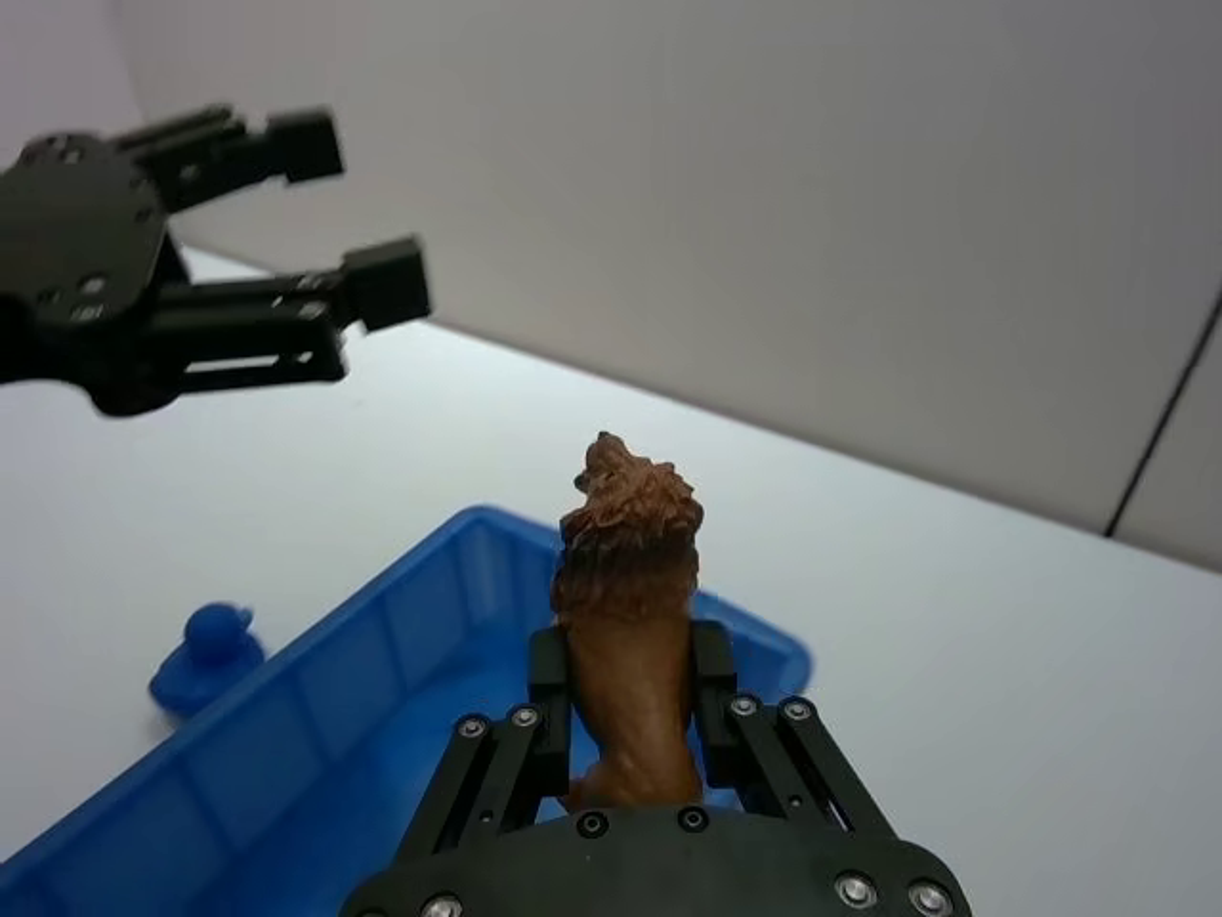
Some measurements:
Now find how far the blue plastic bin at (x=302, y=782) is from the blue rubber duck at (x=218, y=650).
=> roughly 7.9 cm
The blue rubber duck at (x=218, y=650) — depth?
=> roughly 35.0 cm
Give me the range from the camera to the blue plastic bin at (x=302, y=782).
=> roughly 31.4 cm
